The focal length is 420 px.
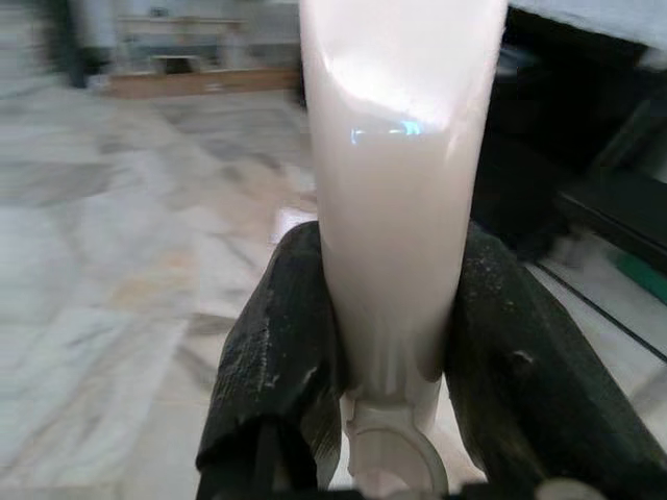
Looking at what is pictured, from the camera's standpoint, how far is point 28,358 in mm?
920

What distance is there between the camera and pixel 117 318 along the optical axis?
1.025m

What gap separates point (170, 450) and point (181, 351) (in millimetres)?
217

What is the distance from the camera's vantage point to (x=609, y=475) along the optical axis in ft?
0.245

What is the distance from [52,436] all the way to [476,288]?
1023 millimetres

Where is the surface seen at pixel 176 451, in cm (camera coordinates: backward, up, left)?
(-82.7, -40.7, 31.0)

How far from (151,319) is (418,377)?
1080 mm

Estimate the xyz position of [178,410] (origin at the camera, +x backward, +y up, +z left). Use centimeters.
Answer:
(-87.5, -34.6, 32.4)

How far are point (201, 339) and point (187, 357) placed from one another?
58 mm

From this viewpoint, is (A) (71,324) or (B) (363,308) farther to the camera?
(A) (71,324)

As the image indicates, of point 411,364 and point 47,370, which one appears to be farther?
point 47,370

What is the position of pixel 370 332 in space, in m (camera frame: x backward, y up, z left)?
(-0.065, -0.014, -0.006)

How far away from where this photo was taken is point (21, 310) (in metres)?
1.008

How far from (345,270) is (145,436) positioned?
943 mm

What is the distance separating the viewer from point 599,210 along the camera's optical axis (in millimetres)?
880

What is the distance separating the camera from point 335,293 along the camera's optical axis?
0.215ft

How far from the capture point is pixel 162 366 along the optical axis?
3.081 ft

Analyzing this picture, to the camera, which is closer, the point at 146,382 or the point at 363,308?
the point at 363,308

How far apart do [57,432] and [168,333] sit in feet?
0.915

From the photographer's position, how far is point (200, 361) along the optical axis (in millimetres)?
957

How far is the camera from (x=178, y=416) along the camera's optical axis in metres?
0.867
